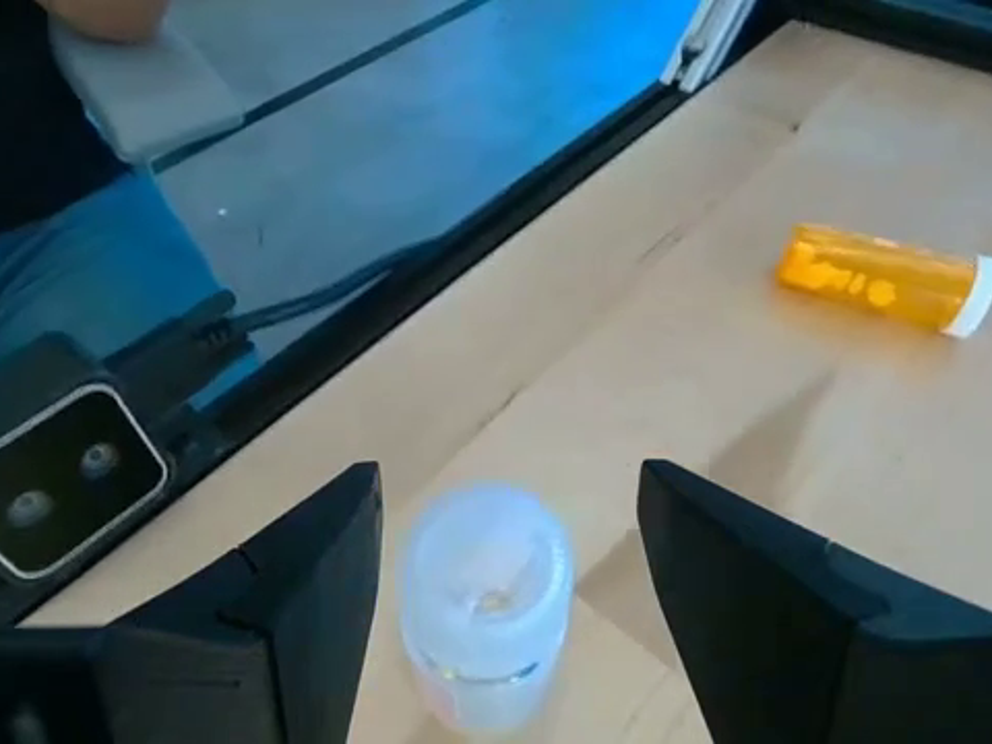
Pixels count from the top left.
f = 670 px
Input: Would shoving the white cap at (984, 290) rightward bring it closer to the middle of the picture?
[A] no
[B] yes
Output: A
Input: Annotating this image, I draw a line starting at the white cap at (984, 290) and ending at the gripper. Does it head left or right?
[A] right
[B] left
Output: B
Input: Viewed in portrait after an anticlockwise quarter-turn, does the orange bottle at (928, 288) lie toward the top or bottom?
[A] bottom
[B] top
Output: B
